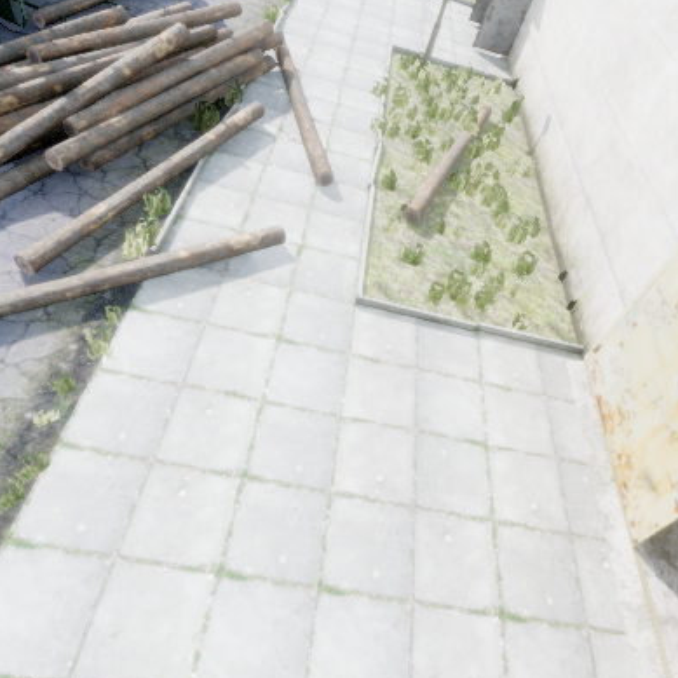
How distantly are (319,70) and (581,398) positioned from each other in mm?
9821

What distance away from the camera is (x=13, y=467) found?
6.23 m

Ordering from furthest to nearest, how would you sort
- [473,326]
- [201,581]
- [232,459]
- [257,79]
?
[257,79], [473,326], [232,459], [201,581]

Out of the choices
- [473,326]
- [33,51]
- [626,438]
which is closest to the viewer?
[626,438]

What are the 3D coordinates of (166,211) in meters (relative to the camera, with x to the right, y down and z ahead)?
(-2.68, -2.06, 8.87)

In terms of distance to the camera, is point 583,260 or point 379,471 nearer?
point 379,471

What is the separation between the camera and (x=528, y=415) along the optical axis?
7.95 m

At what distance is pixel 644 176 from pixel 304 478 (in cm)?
655

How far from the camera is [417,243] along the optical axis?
9.02 metres

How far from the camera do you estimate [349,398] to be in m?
7.53

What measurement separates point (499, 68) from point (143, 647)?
1637cm

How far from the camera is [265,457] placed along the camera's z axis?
681 centimetres

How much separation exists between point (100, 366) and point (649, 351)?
6.96 meters

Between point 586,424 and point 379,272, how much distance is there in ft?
12.8

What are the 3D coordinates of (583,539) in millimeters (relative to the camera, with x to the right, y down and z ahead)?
(3022, 2415, 6964)

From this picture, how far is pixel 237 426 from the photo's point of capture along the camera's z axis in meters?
6.98

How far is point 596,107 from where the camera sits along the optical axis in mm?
9772

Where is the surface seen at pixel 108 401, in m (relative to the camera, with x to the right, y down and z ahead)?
(-2.62, 0.67, 6.86)

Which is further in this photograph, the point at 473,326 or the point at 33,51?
the point at 33,51

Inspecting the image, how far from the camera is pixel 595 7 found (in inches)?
417

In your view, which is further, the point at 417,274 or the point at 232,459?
the point at 417,274

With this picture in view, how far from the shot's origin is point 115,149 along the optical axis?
9257 millimetres

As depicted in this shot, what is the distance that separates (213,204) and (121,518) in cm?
513
